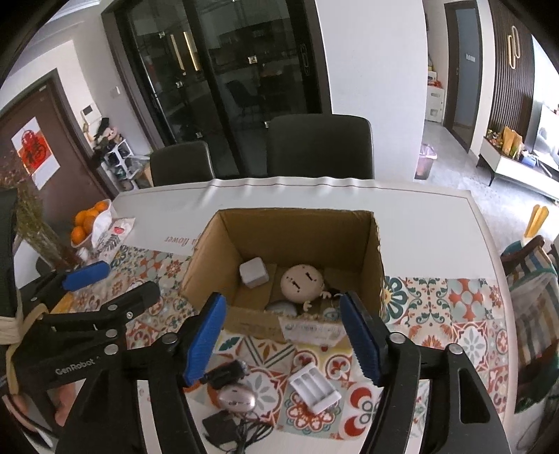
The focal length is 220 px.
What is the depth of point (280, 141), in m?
0.714
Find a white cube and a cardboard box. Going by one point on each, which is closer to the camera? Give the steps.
White cube: at (253, 271), depth: about 37.7 cm
Cardboard box: at (338, 241), depth: about 31.8 cm
Depths: 31.8 < 37.7
Answer: cardboard box
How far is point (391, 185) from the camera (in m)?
0.515
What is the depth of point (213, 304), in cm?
11.2
